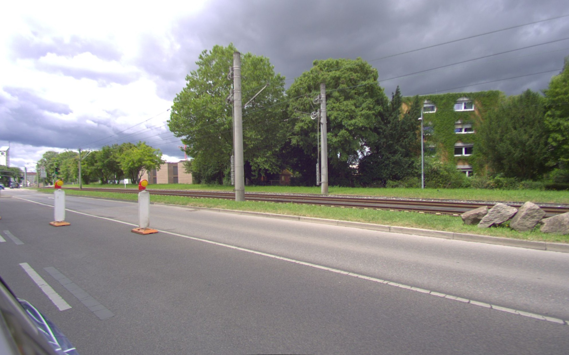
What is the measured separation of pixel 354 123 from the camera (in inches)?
1141

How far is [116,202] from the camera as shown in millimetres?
20283

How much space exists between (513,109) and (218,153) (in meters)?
33.9

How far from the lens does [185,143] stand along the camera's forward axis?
38788 mm

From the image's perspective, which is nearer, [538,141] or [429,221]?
[429,221]

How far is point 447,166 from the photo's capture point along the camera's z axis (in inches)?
1114

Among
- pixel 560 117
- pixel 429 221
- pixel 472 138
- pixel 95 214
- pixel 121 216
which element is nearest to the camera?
pixel 429 221

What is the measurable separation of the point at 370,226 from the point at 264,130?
27.6 metres

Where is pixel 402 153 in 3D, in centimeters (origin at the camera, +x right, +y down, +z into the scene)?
(1270, -236, 3057)

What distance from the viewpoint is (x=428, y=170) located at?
94.7 feet

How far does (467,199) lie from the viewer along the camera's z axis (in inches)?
615

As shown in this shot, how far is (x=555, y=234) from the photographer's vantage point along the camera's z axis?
239 inches

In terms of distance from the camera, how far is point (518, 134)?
76.2ft

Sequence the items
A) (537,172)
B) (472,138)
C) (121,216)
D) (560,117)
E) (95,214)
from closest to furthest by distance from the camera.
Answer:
(121,216) → (95,214) → (560,117) → (537,172) → (472,138)

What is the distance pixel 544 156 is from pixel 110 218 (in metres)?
29.7

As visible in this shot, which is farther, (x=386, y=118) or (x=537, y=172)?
(x=386, y=118)

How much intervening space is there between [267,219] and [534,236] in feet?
24.0

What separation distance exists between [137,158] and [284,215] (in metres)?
47.5

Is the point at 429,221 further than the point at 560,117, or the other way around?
the point at 560,117

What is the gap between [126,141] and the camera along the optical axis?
2015 inches

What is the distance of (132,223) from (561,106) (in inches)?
1305

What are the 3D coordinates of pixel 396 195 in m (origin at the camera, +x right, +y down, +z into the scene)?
(7.25, 1.17, 18.51)

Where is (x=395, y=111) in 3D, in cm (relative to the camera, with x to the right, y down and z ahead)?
(1145, -624, 2940)
